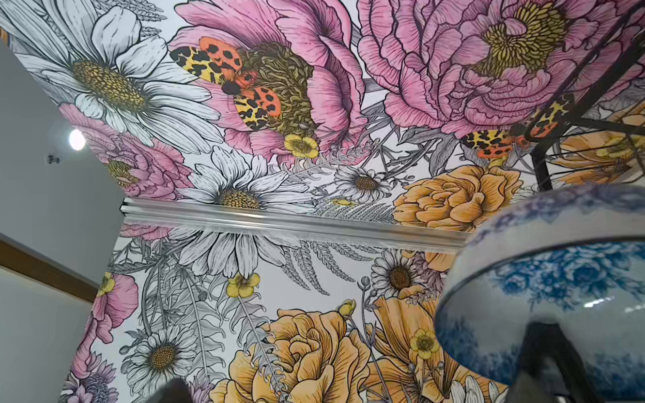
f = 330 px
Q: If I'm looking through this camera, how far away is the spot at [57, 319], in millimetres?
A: 2020 mm
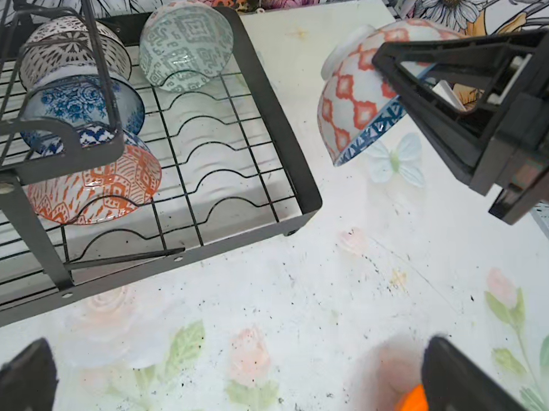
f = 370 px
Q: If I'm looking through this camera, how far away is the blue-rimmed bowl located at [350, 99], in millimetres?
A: 230 mm
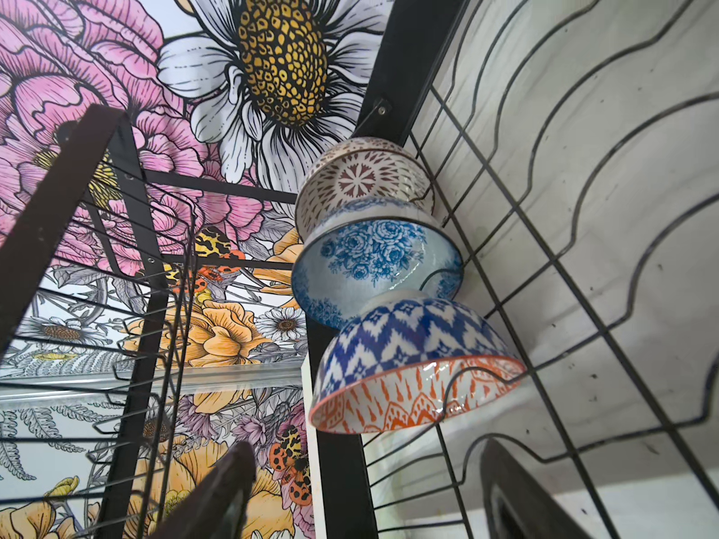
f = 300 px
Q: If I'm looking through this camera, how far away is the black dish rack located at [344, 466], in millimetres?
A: 307 mm
